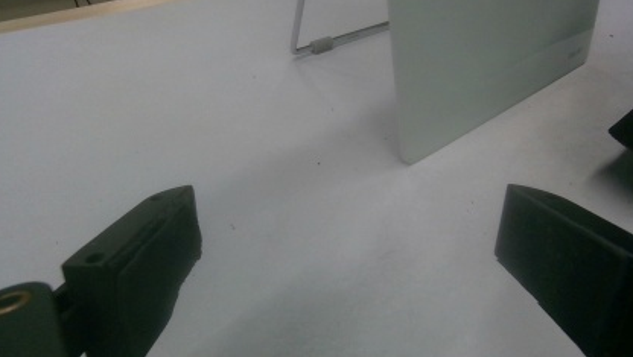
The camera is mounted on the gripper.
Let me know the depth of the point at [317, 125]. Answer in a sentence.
The distance between the lens and the point at [317, 125] is 21.7 cm.
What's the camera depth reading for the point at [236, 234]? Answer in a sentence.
The depth of the point at [236, 234] is 15.8 cm.
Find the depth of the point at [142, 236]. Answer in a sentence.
Relative to the camera, the point at [142, 236] sits at a depth of 6.9 cm.
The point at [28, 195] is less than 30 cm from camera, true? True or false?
true
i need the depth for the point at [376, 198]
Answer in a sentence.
The z-distance from the camera to the point at [376, 198] is 17.4 cm.
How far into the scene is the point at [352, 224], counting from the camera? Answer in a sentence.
Relative to the camera, the point at [352, 224] sits at a depth of 16.3 cm.
